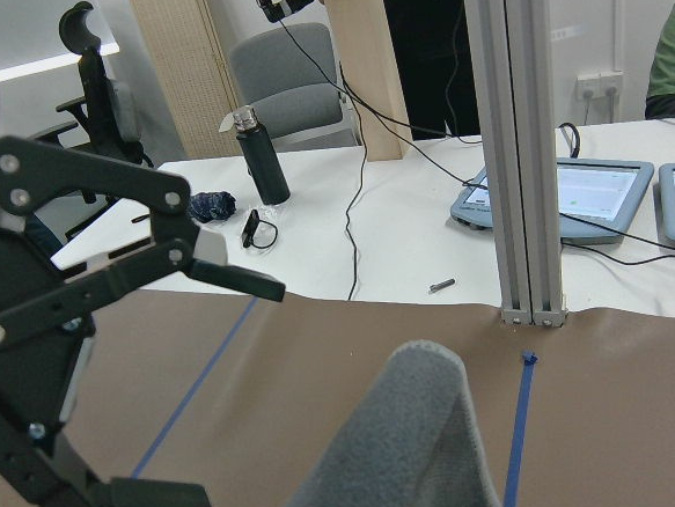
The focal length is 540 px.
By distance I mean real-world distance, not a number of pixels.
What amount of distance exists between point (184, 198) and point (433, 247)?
75.8 centimetres

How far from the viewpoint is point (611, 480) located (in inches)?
17.95

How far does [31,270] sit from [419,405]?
17.1 centimetres

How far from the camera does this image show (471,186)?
1.042 metres

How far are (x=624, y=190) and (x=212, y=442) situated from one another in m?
0.752

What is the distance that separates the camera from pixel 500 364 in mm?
586

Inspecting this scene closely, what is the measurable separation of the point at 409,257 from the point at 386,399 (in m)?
0.839

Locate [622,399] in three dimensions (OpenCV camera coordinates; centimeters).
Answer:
(27.4, 14.1, 51.3)

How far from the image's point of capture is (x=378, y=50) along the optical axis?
1154 mm

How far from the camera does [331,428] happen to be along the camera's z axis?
58.0 cm

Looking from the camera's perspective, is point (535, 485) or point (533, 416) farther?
point (533, 416)

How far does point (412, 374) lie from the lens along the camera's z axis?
0.451 feet

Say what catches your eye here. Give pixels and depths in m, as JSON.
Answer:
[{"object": "office chair", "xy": [290, 86], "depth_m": 2.411}]

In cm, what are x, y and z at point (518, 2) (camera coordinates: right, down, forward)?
(14.3, -19.8, 42.0)

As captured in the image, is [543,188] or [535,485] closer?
[535,485]

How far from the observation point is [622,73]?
7.123ft

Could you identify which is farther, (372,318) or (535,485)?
(372,318)

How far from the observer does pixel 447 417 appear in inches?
5.30
